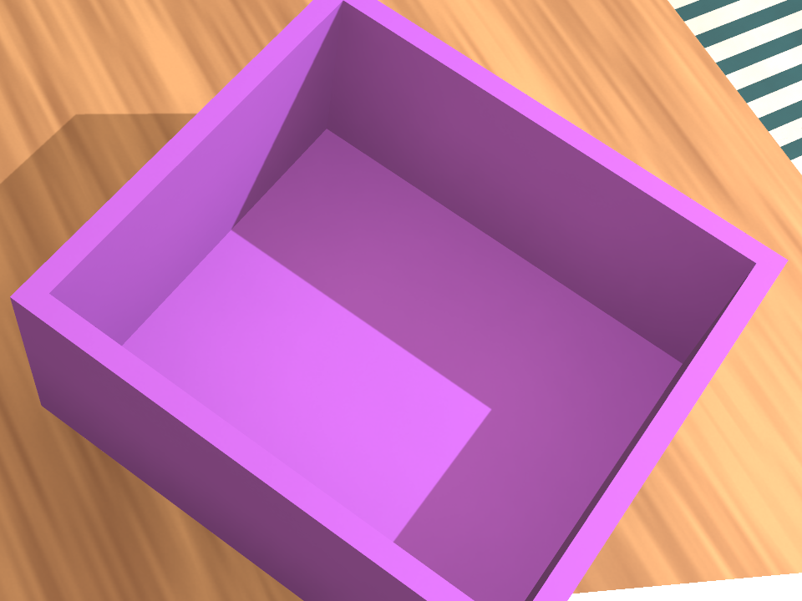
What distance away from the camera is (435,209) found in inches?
14.77

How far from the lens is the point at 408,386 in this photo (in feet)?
1.142

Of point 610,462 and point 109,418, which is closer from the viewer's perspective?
point 109,418

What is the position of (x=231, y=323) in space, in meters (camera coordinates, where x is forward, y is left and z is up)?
(0.350, 0.045, -0.006)

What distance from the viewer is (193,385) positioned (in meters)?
0.341

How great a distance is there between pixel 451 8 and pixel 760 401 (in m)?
0.155

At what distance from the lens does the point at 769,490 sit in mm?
351

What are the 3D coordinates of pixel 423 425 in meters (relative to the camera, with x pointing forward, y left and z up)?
(0.343, -0.006, -0.033)

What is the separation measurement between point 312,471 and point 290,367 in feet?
0.096

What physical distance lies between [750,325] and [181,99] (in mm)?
177

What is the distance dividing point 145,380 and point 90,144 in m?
0.119

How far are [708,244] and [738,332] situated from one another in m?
0.026

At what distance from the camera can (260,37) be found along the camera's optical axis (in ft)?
1.314

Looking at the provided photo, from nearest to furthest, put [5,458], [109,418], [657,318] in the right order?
[109,418] < [5,458] < [657,318]

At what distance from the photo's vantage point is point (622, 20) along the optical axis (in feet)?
1.384

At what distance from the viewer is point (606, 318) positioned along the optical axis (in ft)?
1.199

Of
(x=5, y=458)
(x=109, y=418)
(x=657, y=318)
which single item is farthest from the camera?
(x=657, y=318)

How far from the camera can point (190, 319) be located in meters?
0.349

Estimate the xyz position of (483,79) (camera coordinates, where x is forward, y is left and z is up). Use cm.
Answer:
(32.8, -2.1, 5.5)

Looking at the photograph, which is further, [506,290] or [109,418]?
[506,290]

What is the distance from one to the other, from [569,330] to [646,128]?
79 mm

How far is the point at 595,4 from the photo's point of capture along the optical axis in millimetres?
423

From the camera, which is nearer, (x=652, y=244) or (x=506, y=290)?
(x=652, y=244)
